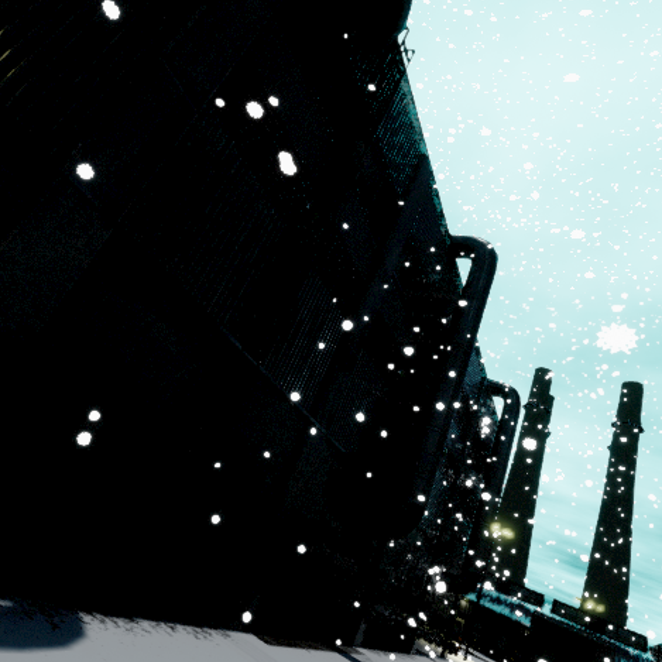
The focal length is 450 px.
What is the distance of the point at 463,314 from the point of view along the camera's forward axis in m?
17.8

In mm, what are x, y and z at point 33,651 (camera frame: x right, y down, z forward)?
(-3231, 3452, 4581)

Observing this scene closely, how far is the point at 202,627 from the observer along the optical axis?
8734mm

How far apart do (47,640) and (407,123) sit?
15157 mm

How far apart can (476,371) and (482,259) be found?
9.48 meters

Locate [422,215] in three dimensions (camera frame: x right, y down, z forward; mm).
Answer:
(3204, -4228, 16691)

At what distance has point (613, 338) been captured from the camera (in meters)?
2.17

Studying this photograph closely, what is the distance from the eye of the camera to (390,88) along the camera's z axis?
12.7 metres

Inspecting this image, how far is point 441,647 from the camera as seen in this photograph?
27714mm

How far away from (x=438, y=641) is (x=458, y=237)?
75.4 feet

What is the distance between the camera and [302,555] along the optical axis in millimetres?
12322

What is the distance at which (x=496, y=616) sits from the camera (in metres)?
68.2

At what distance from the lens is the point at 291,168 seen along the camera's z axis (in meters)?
3.38

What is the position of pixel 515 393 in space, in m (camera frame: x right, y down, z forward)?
(11.36, 3.78, 29.63)

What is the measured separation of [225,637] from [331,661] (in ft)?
13.5

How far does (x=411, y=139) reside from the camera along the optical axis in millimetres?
15043
